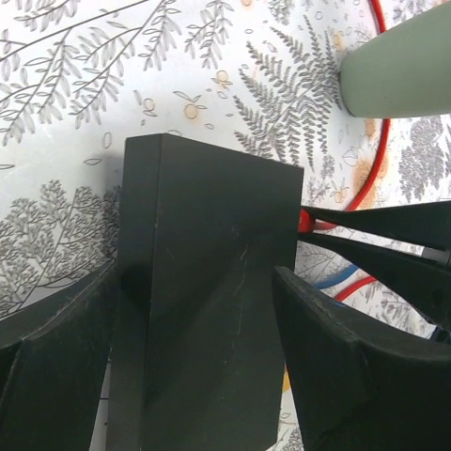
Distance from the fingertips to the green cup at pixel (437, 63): 21.4cm.
